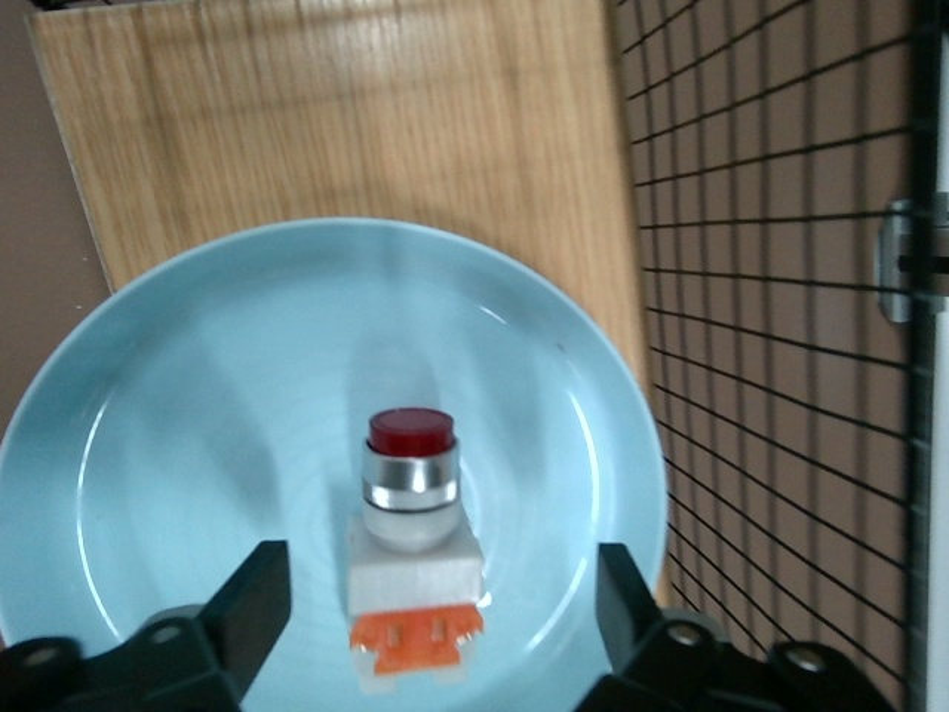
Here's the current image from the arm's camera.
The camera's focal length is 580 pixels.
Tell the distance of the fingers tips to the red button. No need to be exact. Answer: 5 centimetres.
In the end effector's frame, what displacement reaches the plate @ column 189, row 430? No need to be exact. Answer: 7 centimetres to the left, 4 centimetres up, 0 centimetres forward.
